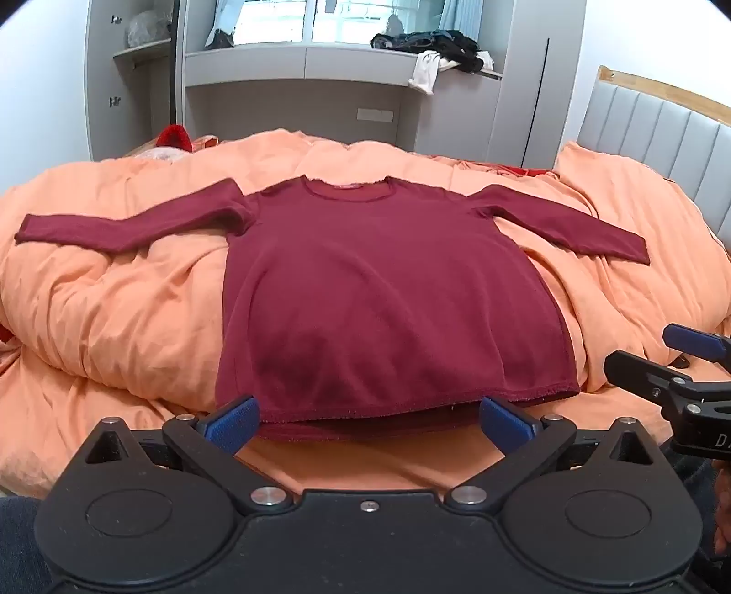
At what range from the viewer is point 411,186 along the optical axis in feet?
2.15

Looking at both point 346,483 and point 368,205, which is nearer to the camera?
point 346,483

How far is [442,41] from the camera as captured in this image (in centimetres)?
145.5

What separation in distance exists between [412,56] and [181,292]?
1.88m

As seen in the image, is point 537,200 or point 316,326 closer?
point 316,326

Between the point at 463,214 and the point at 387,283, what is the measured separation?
28.2 cm

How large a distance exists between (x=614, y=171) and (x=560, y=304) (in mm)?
737

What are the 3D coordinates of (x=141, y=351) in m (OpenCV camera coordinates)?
(-0.220, 0.036, 0.277)

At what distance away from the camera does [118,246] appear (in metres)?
0.40

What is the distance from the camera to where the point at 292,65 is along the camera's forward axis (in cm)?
146.2

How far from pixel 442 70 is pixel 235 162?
57.65 inches

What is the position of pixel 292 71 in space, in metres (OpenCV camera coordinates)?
(-0.420, -1.317, 1.486)

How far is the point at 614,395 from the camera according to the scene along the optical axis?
0.39m

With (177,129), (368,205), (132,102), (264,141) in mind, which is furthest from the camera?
(132,102)

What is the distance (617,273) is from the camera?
0.55 meters

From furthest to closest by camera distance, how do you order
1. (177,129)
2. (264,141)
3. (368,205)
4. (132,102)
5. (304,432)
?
(132,102) → (177,129) → (264,141) → (368,205) → (304,432)

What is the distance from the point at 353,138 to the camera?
88.92 inches

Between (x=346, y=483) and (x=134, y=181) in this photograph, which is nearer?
(x=346, y=483)

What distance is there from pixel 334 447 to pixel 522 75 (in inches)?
88.98

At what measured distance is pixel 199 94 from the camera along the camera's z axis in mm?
1593

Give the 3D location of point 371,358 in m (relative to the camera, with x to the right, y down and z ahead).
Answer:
(0.002, 0.038, 0.288)

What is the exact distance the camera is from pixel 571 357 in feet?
1.10

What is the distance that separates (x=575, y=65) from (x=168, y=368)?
2.57 meters
